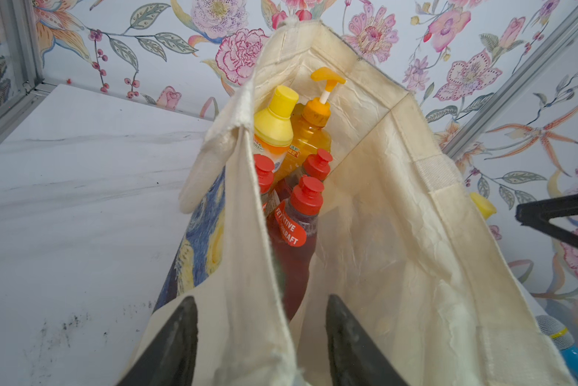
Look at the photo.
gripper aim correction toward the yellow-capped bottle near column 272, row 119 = 0.011 metres right / 0.007 metres up
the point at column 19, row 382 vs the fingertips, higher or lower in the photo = lower
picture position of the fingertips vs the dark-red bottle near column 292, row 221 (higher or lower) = lower
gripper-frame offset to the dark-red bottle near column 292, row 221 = 0.027 metres right / 0.053 metres down / 0.119 metres forward
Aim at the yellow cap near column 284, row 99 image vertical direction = up
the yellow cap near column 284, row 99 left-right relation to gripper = right
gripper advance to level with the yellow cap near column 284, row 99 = 0.210 metres
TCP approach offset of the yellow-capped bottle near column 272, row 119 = 0.212 metres
